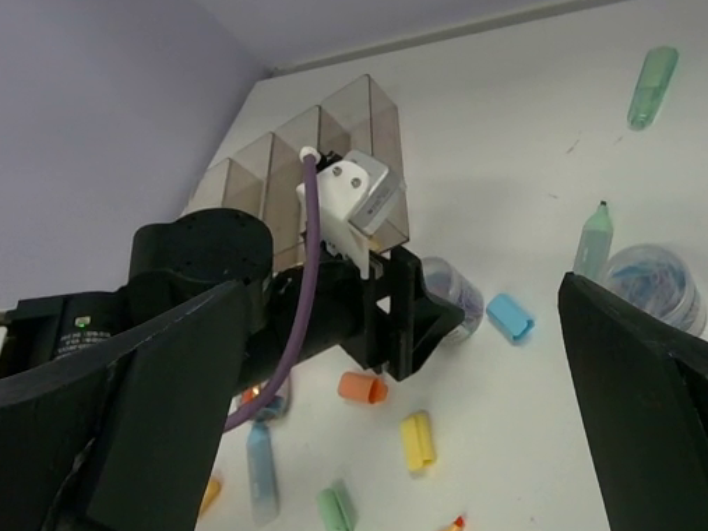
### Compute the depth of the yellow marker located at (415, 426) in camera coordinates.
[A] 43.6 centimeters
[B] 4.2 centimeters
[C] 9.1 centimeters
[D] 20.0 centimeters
A

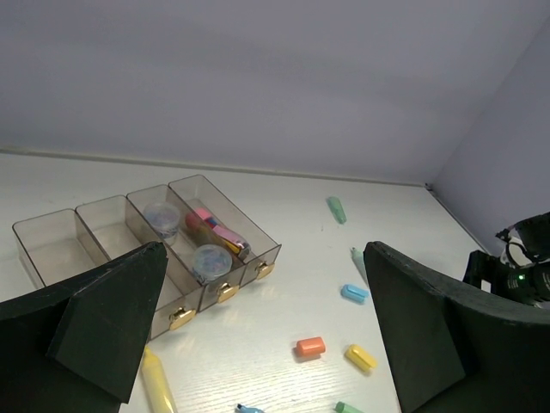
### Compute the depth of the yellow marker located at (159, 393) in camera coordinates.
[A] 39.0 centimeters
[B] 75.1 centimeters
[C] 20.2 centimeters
A

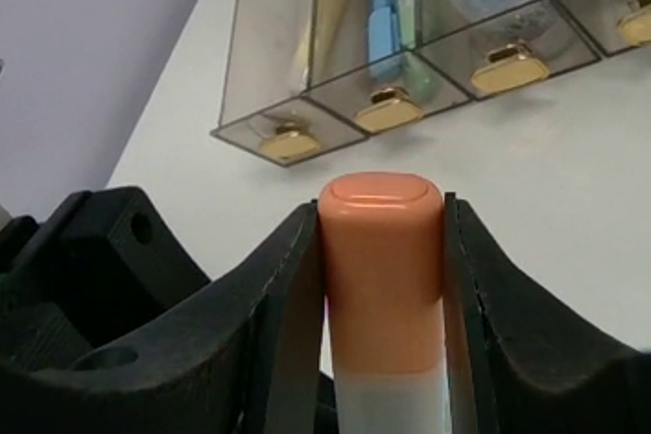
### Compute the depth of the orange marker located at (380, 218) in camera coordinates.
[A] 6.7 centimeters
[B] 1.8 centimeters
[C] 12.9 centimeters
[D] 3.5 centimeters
C

